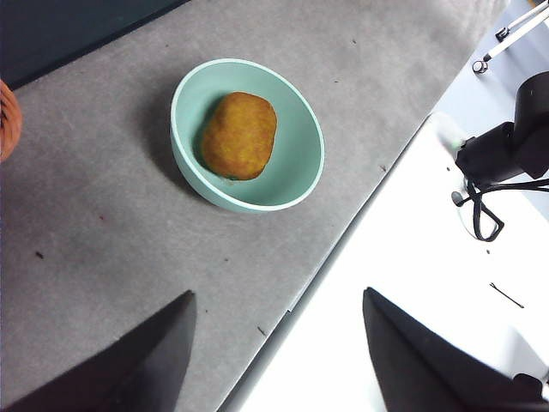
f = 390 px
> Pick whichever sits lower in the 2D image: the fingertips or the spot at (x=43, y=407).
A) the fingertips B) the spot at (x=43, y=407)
B
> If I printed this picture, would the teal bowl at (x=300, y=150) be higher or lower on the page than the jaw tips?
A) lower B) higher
B
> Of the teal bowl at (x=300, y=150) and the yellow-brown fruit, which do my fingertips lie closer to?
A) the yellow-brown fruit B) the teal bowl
A
